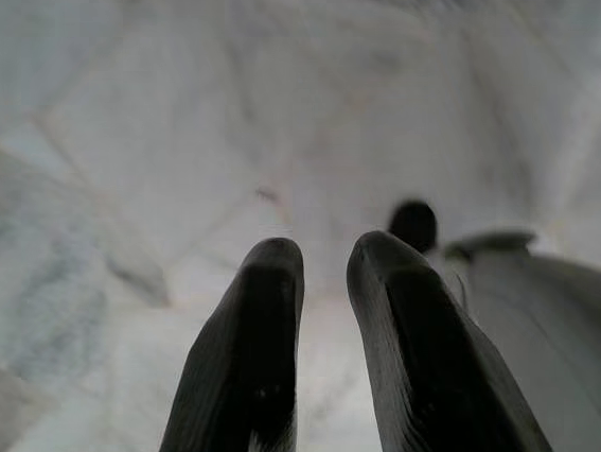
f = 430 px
Q: Give me the range from the camera to the surface at (368, 175). Use inches. No need to be exact. Leave out the unit.
A: 26
Q: Tell me the distance between the surface at (308, 233) and the surface at (368, 175). Use inches. No need to be exact. Leave out the unit.
A: 5
Q: Which is at less depth: the surface at (176, 411) or the surface at (308, 233)?
A: surface at (176, 411)
Q: Range to the surface at (181, 138) in inches? No need to be exact. Leave out the unit.
A: 26
Q: Please tell me the depth of the surface at (125, 380) as seen from the camera. Use inches. No need to be exact. Leave out the unit.
A: 28
Q: How distant is the surface at (181, 138) from the surface at (176, 411) in inches? No need to be exact. Leave out the unit.
A: 26
Q: What's the z-distance of the surface at (118, 313) from the camera in inches? No need to be exact. Leave out the unit.
A: 28
